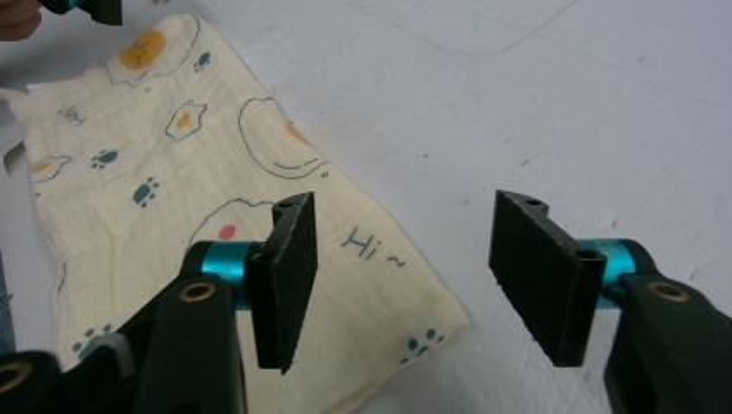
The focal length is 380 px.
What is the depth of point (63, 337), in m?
0.17
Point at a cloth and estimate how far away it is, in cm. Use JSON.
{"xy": [168, 150], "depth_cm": 21.8}
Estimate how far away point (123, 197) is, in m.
0.20
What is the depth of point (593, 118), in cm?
17.1
